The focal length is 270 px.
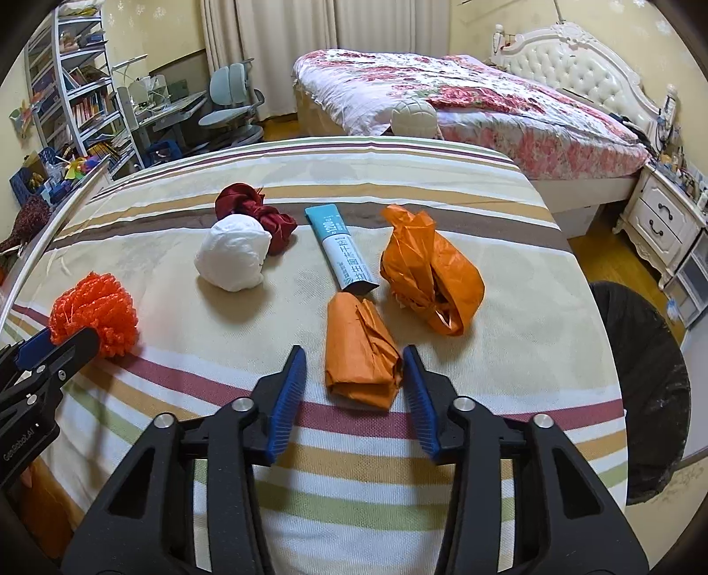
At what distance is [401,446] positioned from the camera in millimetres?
99

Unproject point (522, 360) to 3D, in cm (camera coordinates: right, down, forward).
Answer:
(8.8, 3.9, 12.0)

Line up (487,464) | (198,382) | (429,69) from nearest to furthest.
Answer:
1. (487,464)
2. (198,382)
3. (429,69)

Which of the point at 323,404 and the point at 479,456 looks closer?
the point at 479,456

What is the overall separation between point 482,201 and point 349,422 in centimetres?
20.1

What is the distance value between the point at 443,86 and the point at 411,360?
0.74 metres

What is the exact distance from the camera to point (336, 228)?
0.18m

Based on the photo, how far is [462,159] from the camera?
269 mm

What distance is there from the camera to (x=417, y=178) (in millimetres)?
235

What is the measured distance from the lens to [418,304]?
0.12 m

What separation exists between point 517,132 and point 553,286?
621 mm

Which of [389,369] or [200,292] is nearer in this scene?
[389,369]

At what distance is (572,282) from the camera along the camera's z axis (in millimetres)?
152

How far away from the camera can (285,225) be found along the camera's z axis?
0.17m

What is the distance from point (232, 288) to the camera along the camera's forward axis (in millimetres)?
145

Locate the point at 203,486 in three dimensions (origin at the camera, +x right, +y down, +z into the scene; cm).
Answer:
(-6.9, 9.2, 8.5)

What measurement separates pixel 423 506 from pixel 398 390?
55 millimetres

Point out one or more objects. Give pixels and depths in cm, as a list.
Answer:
- folded orange bag [359,350]: 11.2 cm
